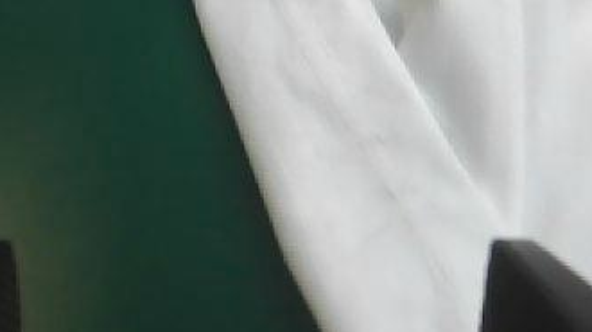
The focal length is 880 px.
[request] Are you pointing at the T-shirt near (311, 131) closely enough that the miss is under 2 cm? Reply YES or NO.
[reply] NO
[request] How far must I push the gripper forward so the fingertips line up with the T-shirt near (311, 131)? [cm] Just the number.
[reply] 13.3
